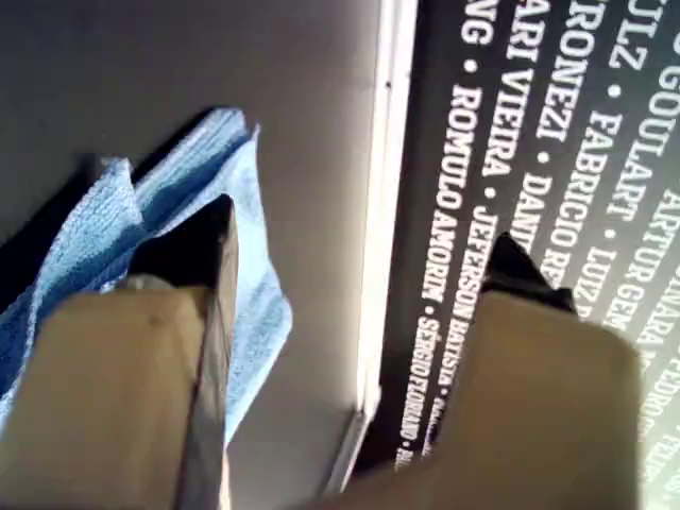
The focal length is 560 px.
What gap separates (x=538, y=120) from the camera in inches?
21.52

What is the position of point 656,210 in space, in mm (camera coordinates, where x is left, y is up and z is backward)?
(-346, 53, -563)

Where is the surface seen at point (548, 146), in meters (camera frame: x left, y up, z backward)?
(-0.235, 0.118, -0.559)

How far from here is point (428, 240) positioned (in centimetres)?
69.1

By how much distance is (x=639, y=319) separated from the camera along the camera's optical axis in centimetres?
65.2

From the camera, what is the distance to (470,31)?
0.515 metres

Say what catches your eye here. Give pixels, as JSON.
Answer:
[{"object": "cloth", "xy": [260, 287]}]

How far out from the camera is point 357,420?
823 millimetres

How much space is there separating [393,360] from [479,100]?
451mm

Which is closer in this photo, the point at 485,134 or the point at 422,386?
the point at 485,134

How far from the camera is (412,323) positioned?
80.1 cm

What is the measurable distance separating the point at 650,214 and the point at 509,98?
190 millimetres

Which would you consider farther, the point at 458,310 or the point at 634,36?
the point at 458,310

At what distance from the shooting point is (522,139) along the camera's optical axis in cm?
56.5

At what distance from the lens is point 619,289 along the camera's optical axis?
2.091 ft

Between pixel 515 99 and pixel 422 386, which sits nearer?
pixel 515 99

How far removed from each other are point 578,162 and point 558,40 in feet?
0.411

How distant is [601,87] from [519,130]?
8.2 cm
